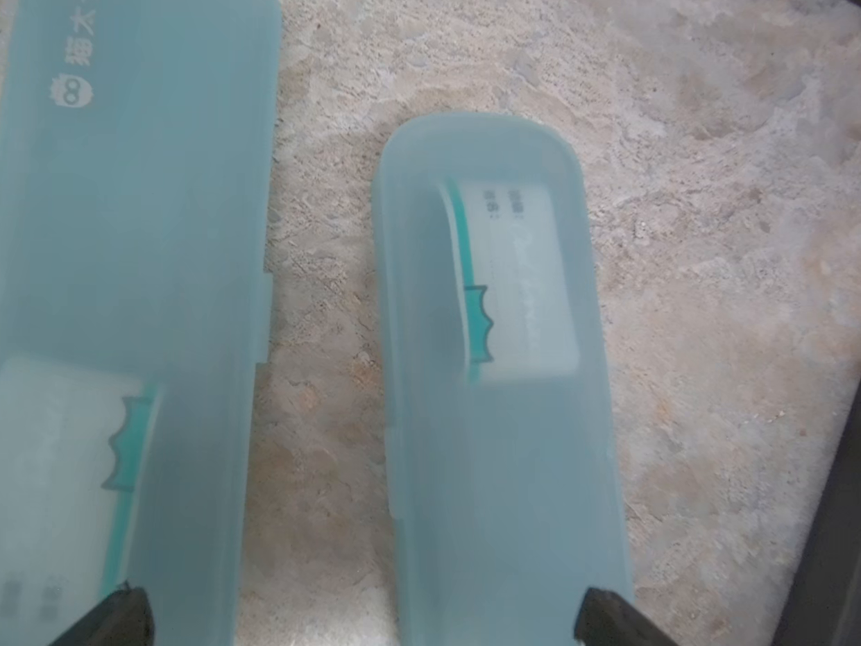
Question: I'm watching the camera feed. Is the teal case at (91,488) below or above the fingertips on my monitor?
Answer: above

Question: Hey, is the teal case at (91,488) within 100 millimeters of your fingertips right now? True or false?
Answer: true

